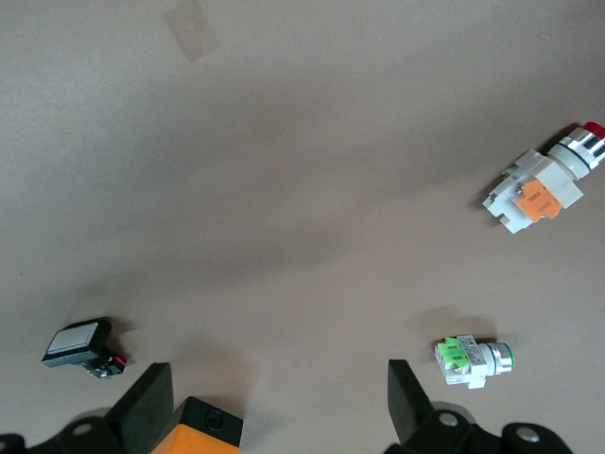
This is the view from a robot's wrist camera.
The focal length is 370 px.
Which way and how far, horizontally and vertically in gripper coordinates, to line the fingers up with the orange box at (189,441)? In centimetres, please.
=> Left: 10.2 centimetres; down: 15.7 centimetres
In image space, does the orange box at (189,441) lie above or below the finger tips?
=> Below
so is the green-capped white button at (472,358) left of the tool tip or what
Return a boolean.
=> False
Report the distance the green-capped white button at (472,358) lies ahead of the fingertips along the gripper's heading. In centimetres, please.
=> 15.1 centimetres
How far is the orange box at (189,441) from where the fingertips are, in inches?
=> 10.1 inches
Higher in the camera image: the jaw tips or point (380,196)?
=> Point (380,196)
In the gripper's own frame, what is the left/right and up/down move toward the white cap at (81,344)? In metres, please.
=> Left: 0.183 metres; down: 0.049 metres
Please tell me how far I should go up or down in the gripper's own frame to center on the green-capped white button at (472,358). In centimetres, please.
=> Down: 6.3 centimetres
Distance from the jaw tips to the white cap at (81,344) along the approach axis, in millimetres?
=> 144 millimetres
